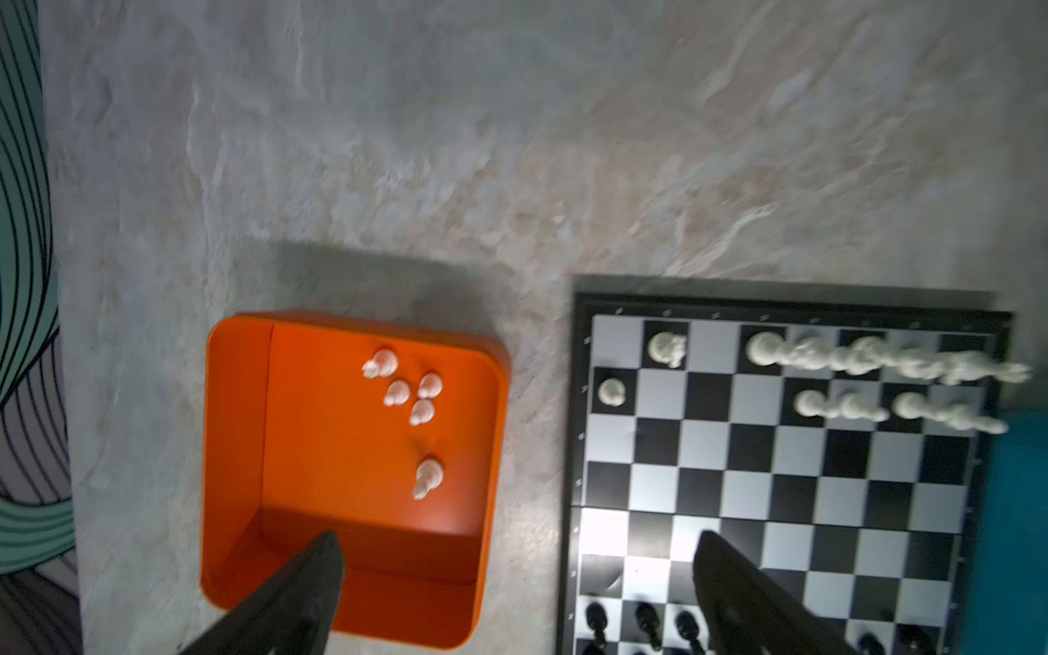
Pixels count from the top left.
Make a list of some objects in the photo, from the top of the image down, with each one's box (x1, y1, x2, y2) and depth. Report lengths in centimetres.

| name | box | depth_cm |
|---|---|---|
| black and white chessboard | [558, 294, 1010, 655] | 25.5 |
| orange plastic bin | [200, 312, 510, 649] | 28.6 |
| white chess piece | [647, 332, 687, 368] | 23.6 |
| white chess piece | [746, 332, 785, 366] | 23.9 |
| white chess piece | [829, 336, 892, 376] | 23.3 |
| white chess piece | [362, 349, 398, 379] | 26.4 |
| white chess piece | [418, 373, 443, 399] | 26.7 |
| white chess piece | [598, 378, 626, 407] | 24.6 |
| white chess piece | [383, 380, 411, 406] | 27.0 |
| white chess piece | [794, 389, 839, 419] | 24.1 |
| white chess piece | [838, 393, 890, 422] | 24.0 |
| white chess piece | [409, 399, 435, 426] | 26.8 |
| white chess piece | [413, 458, 444, 501] | 26.8 |
| black chess piece | [583, 602, 608, 655] | 26.5 |
| black chess piece | [635, 603, 662, 651] | 26.3 |
| black chess piece | [675, 611, 705, 655] | 26.1 |

